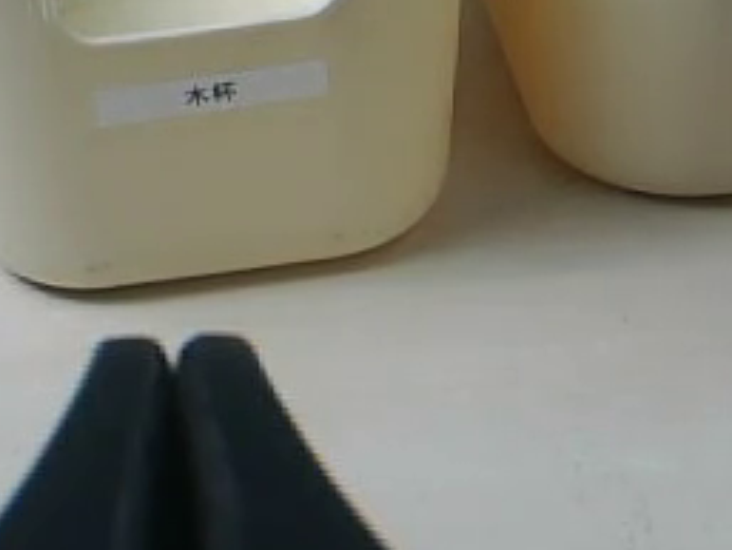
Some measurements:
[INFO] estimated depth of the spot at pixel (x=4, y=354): 438 millimetres
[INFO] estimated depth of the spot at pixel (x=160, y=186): 431 millimetres
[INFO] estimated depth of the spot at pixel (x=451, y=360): 435 millimetres
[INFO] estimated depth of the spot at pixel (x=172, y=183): 432 millimetres
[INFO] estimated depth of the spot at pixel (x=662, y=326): 448 millimetres
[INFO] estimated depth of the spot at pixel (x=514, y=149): 526 millimetres
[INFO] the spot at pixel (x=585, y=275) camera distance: 469 millimetres
